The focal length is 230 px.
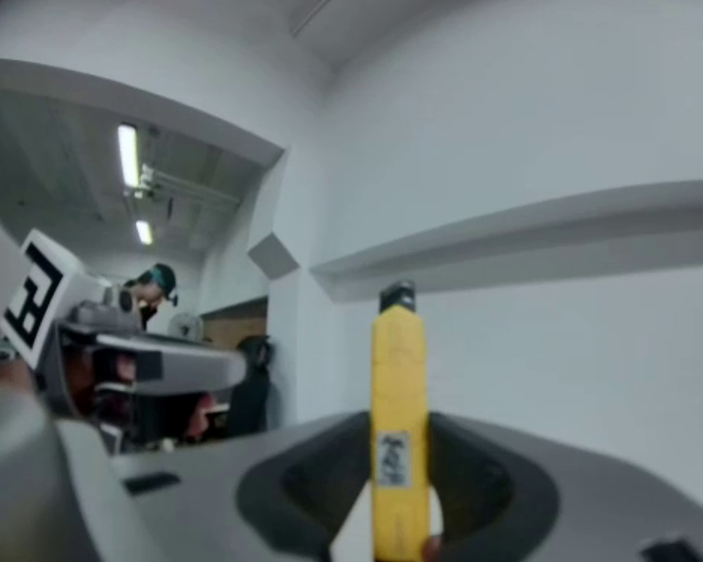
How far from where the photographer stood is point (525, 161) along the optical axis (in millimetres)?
391

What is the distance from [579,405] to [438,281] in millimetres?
534

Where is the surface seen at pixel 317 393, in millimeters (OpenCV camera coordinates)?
(-168, 498, 949)

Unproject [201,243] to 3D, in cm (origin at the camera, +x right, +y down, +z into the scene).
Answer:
(-340.1, -88.4, 484.8)

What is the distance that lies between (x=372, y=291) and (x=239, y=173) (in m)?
2.757

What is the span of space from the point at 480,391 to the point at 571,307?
13.20 inches

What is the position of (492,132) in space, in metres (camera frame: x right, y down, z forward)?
(0.345, -0.402, 0.466)

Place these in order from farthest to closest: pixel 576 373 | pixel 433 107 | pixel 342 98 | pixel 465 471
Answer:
pixel 342 98 → pixel 433 107 → pixel 576 373 → pixel 465 471

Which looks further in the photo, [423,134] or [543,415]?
[423,134]

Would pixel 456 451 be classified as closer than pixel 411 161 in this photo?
Yes

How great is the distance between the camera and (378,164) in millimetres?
792

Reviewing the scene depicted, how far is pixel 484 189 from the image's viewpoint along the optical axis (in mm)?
460

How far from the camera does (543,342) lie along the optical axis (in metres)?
0.416

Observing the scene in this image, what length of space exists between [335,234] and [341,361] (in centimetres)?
55.5

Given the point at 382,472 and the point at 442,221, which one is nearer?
the point at 382,472

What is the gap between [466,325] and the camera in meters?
0.585

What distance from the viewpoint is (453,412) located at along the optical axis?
0.558m

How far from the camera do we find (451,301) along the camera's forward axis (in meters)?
0.637

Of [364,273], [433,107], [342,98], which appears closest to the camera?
[433,107]

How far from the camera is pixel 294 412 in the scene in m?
0.895

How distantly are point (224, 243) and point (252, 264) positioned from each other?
1.820 meters

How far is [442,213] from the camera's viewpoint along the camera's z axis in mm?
541

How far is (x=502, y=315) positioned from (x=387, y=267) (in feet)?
1.526
